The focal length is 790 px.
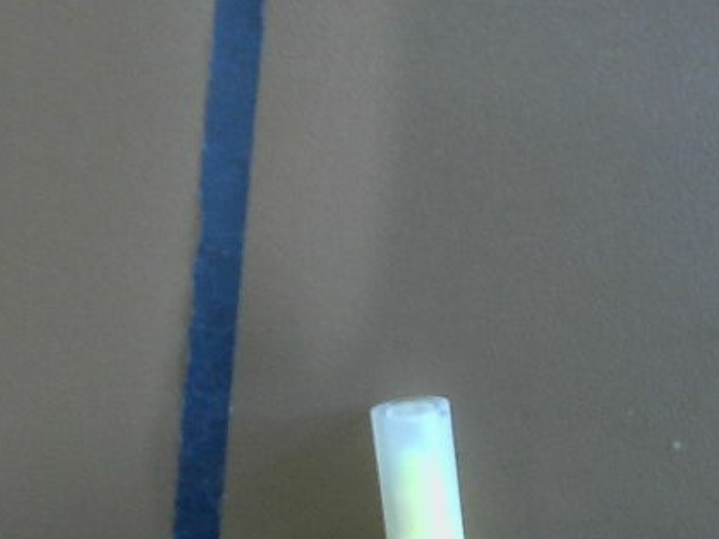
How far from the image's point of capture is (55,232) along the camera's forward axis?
0.169 meters

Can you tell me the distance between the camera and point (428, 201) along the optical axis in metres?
0.160

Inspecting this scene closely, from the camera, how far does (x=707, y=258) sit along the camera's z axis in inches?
6.06

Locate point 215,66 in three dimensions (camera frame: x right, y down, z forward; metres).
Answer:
(-0.028, -0.040, 0.162)

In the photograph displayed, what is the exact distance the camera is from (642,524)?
159 millimetres

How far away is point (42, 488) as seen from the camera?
0.174 m

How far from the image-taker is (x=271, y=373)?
166mm

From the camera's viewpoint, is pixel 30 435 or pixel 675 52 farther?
pixel 30 435

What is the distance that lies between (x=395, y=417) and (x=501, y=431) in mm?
23

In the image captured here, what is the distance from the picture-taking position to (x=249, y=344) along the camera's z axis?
0.545 ft

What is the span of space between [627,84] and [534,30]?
0.069 feet

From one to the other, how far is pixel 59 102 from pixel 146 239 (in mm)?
32

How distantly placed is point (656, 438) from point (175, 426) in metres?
0.100

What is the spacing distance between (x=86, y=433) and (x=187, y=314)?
0.111 ft

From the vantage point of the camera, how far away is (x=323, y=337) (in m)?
0.164

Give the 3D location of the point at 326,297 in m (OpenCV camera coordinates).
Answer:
(-0.007, 0.006, 0.163)

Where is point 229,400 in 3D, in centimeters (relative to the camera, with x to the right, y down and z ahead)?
(-2.7, 2.7, 16.7)

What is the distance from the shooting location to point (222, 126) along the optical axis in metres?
0.163

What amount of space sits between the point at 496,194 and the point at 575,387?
1.67 inches
